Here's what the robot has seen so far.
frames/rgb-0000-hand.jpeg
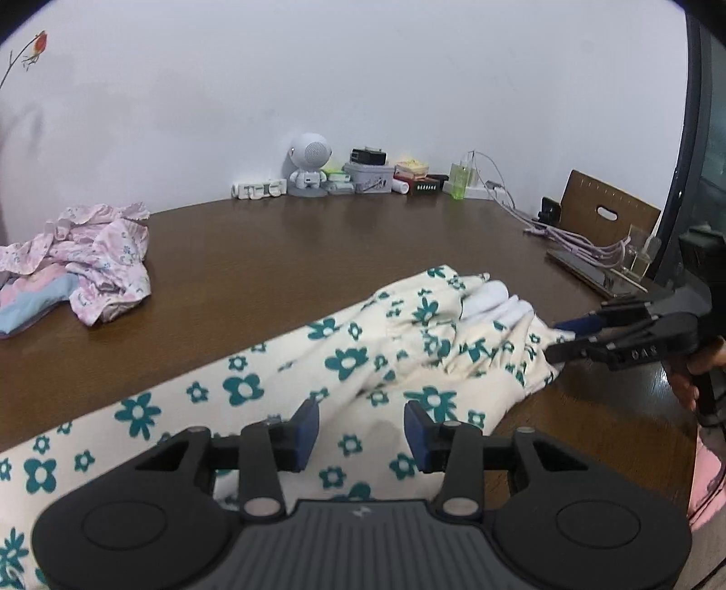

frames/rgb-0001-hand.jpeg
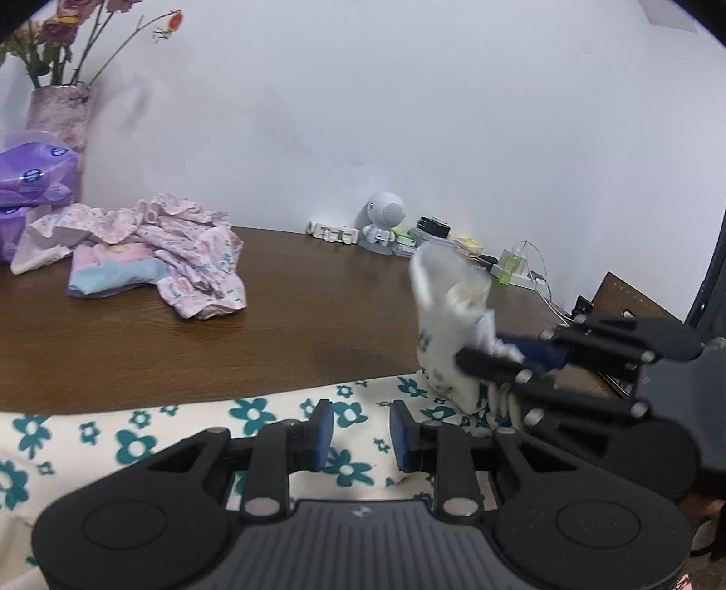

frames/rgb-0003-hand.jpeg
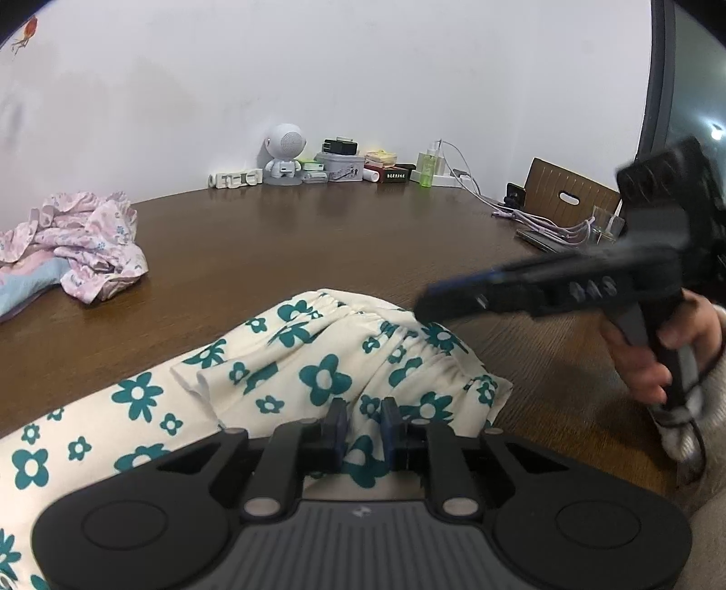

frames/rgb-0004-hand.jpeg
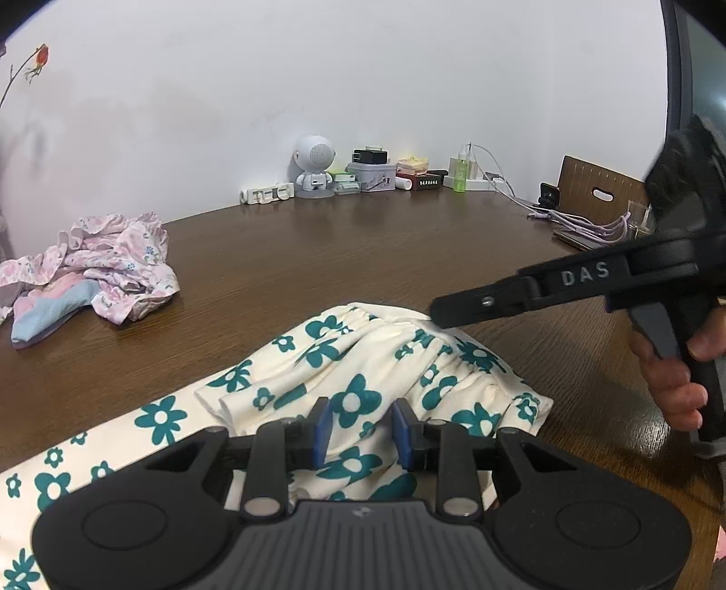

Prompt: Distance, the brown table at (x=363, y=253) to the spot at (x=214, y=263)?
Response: around 17.6 centimetres

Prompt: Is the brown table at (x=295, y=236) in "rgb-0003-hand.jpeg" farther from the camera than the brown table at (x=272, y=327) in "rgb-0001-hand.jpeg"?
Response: yes

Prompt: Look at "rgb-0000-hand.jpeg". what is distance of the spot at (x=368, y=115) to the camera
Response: around 68.5 centimetres

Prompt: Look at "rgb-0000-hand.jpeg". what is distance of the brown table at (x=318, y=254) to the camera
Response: around 40.2 centimetres

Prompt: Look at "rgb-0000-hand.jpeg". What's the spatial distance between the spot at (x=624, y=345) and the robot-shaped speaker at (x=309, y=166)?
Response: around 62.2 centimetres

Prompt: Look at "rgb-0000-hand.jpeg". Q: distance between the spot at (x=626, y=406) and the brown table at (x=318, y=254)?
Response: around 37.8 centimetres

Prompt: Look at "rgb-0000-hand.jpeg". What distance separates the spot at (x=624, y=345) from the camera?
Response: around 19.5 centimetres

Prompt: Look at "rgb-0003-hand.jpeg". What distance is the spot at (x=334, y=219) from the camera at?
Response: around 47.2 centimetres

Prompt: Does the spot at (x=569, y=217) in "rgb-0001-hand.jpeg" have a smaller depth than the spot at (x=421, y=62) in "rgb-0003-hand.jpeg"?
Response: no

